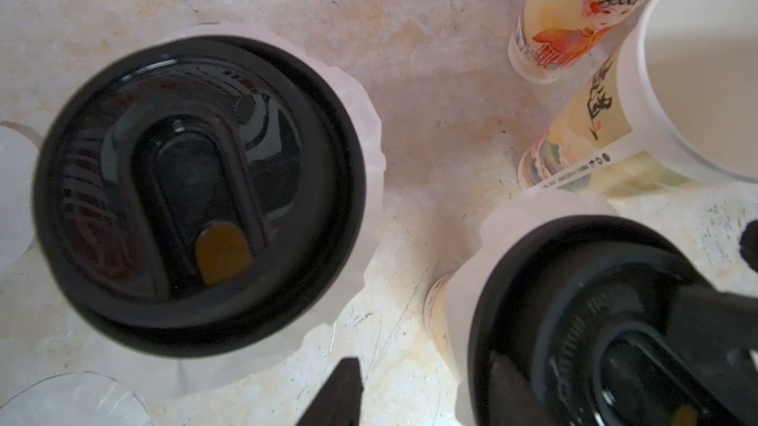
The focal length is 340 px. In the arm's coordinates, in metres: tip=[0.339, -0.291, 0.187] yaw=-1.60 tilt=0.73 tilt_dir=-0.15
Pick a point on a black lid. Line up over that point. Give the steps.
Black lid: at (198, 195)
Going straight down, the gripper lands at: (397, 312)
Gap right in the image ≈ -0.060 m
Gap up in the image ≈ 0.045 m
Image right, in the arm's axes = (cos(yaw), sin(yaw)) = (cos(-1.60), sin(-1.60)) = (-0.029, -1.000)
Image up, in the arm's axes = (-sin(yaw), cos(yaw)) = (1.000, -0.029)
Move = gap right × image right + gap up × image up = -0.060 × (-0.029, -1.000) + 0.045 × (1.000, -0.029) = (0.047, 0.059) m
Target = tip + move = (0.339, -0.291) + (0.047, 0.059) = (0.386, -0.232) m
Distance to move = √(0.047² + 0.059²) = 0.075 m
Lined up to begin with (within 0.02 m)? 0.075 ≥ 0.02, so no
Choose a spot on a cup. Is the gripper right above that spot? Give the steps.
Cup: at (717, 55)
Going straight down, the gripper lands at: (397, 312)
Gap right in the image ≈ 0.154 m
Gap up in the image ≈ 0.127 m
Image right, in the arm's axes = (cos(yaw), sin(yaw)) = (cos(-1.60), sin(-1.60)) = (-0.029, -1.000)
Image up, in the arm's axes = (-sin(yaw), cos(yaw)) = (1.000, -0.029)
Move = gap right × image right + gap up × image up = 0.154 × (-0.029, -1.000) + 0.127 × (1.000, -0.029) = (0.123, -0.158) m
Target = tip + move = (0.339, -0.291) + (0.123, -0.158) = (0.462, -0.449) m
Distance to move = √(0.123² + (-0.158)²) = 0.200 m
Lined up (within 0.02 m)? 0.200 ≥ 0.02, so no
